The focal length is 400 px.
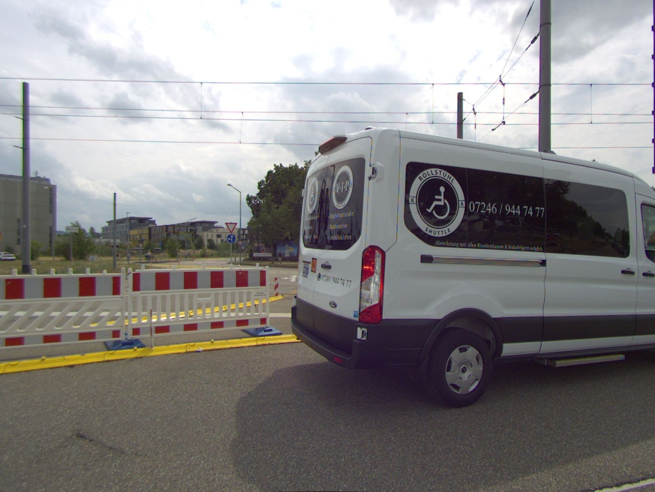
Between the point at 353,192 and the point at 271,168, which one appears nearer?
the point at 353,192

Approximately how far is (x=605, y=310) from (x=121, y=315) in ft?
23.9

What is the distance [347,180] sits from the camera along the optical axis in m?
3.33

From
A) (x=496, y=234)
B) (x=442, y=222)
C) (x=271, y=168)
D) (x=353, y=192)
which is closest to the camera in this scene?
(x=353, y=192)

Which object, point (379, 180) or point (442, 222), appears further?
point (442, 222)

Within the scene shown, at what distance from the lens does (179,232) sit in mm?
65208

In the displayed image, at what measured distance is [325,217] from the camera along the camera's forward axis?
3548 mm

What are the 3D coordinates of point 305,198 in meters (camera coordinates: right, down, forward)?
(-0.22, -0.46, 4.07)

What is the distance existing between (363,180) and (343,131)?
49 cm

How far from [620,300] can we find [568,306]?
2.88ft

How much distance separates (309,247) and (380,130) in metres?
1.21

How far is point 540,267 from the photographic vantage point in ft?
13.4

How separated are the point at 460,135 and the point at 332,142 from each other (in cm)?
121

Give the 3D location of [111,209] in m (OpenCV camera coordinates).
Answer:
(-11.71, -1.92, 21.78)

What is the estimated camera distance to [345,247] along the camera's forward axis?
3.44m

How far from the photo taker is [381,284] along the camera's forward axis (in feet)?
11.1

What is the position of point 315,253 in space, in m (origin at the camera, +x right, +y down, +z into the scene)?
(-0.12, 0.06, 3.71)

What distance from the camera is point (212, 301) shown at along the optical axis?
879cm

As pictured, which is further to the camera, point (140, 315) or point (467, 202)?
point (140, 315)

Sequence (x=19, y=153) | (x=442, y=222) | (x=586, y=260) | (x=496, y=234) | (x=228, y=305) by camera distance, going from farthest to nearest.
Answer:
(x=19, y=153) > (x=228, y=305) > (x=586, y=260) > (x=496, y=234) > (x=442, y=222)

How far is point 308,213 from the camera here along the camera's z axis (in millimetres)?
3938

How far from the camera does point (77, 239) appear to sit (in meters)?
67.0

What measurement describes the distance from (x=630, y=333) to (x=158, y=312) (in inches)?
290
